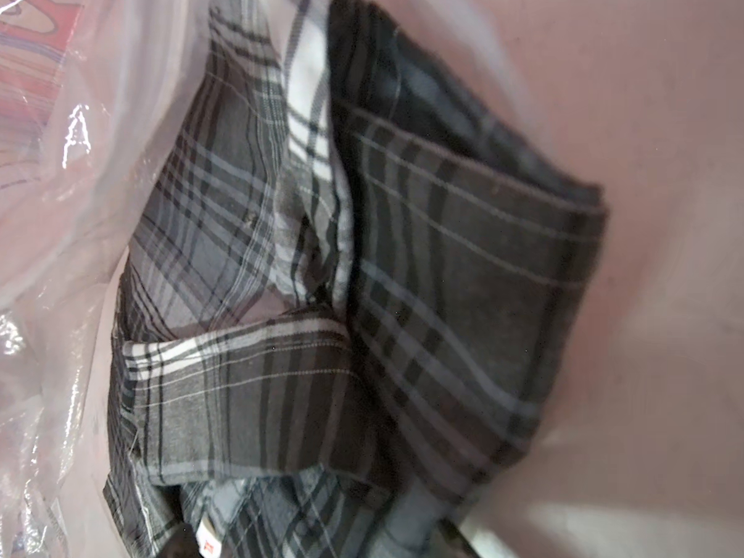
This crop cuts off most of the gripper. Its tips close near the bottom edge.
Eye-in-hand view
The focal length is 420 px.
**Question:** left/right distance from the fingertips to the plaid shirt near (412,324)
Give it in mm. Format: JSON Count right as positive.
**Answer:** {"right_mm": 23}

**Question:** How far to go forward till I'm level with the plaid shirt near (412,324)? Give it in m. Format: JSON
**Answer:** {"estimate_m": 0.030}

